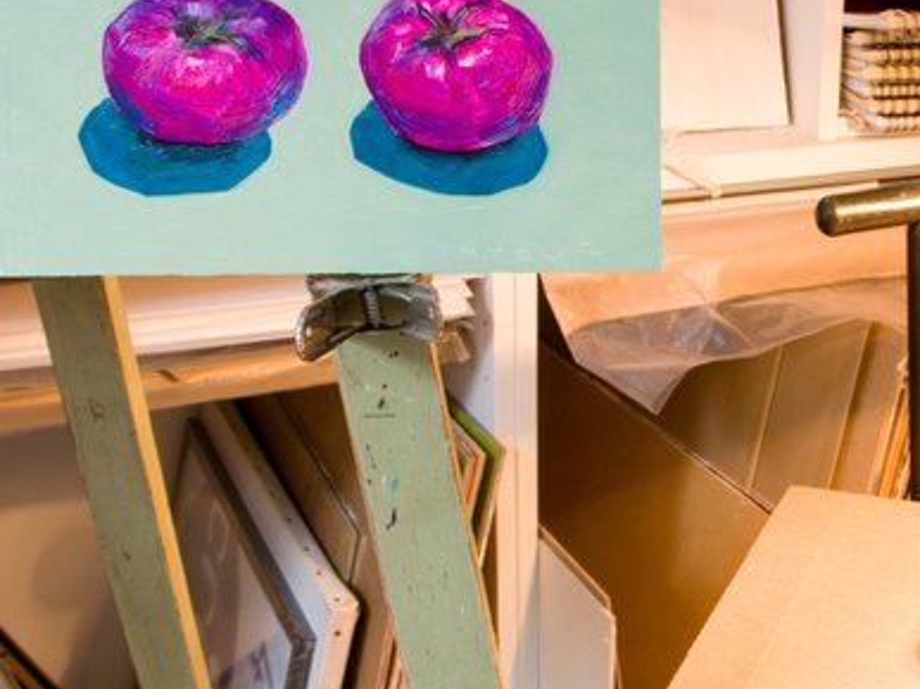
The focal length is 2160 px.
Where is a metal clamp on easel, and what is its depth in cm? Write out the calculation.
Pixel: (372, 314)
Edges: (303, 312), (443, 314)
Apparent span = √((443 - 303)² + (314 - 312)²) = 140 px
Physical span ≈ 5.8 cm
Depth = focal length × physical span / apparent span = 2160 × 5.8 / 140 = 89.5 cm
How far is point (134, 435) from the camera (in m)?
1.053
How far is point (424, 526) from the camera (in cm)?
90.5
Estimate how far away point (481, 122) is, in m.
0.884
